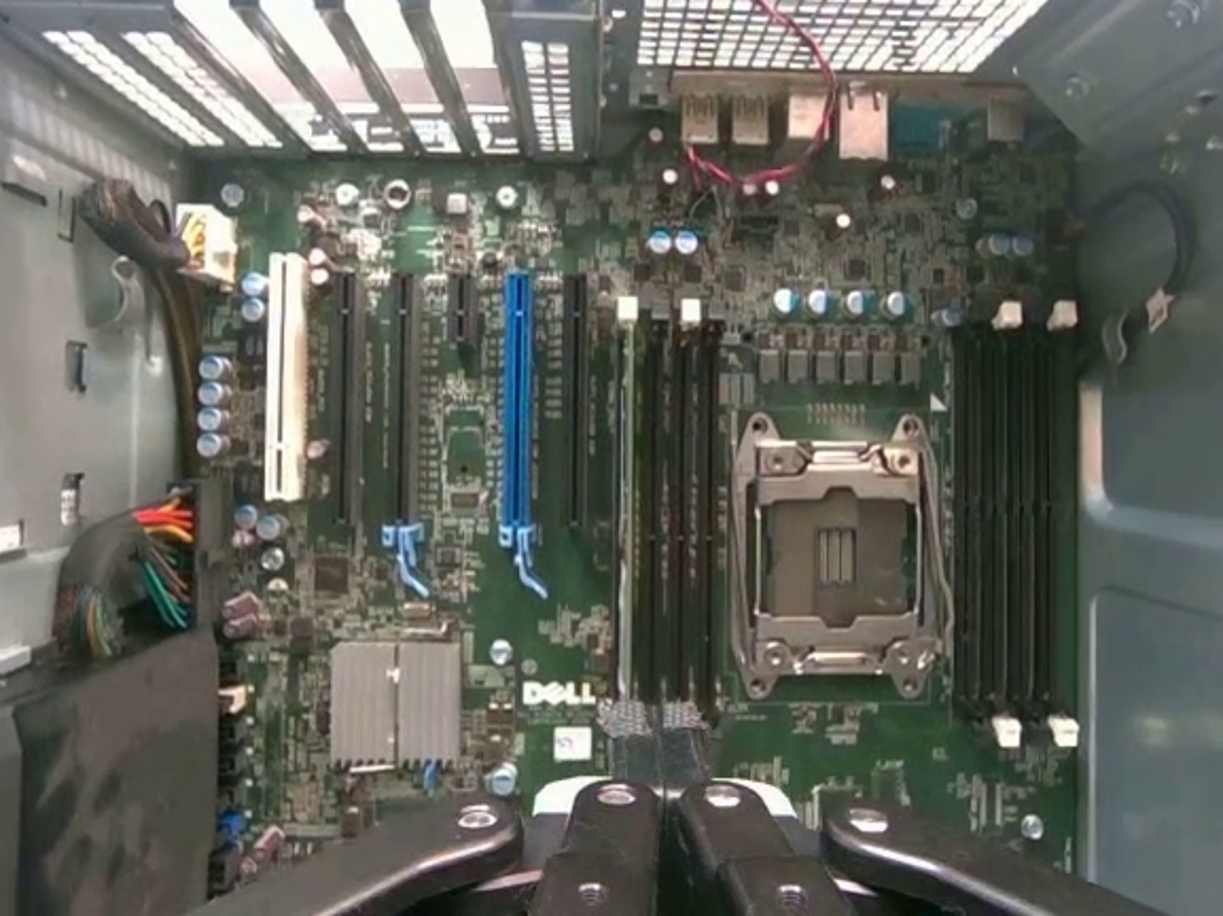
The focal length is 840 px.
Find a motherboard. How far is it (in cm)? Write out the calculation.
Position in the image: (600, 450)
Edge pixels: (236, 500), (1071, 498)
Apparent span = √((1071 − 236)² + (500 − 498)²) = 835 px
True span ≈ 30.4 cm
Distance from the camera = focal length × true span ÷ apparent span = 840 × 30.4 ÷ 835 = 30.6 cm
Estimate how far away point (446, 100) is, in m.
0.25
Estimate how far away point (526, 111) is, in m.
0.26
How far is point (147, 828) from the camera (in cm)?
23.1
